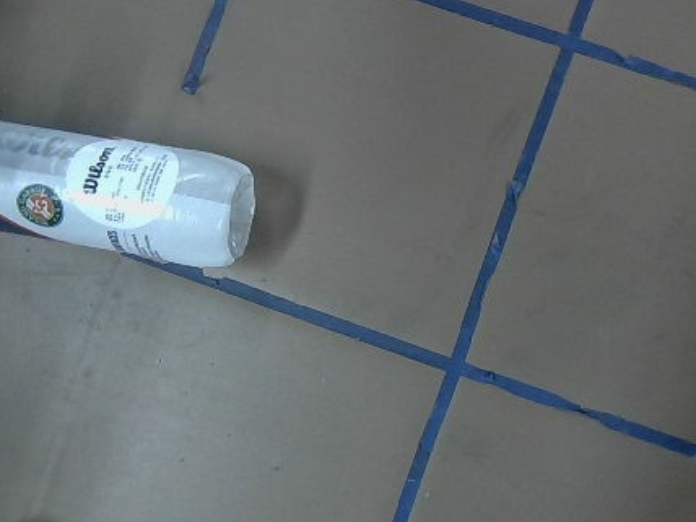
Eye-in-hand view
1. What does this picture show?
A pale cylindrical container with a Wilson label lies on its side on a brownish-grey surface marked with lines of blue tape.
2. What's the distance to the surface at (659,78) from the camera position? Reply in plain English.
50.9 cm.
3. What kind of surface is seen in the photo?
It is a flat, plain brownish-grey surface.
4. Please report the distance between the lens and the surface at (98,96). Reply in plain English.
That's 55.7 cm.
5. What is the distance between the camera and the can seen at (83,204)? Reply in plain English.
I'd say 47.8 cm.
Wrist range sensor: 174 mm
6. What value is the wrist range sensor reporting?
The wrist range sensor reads 174 mm.
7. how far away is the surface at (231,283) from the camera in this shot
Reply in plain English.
Close to 53.9 cm.
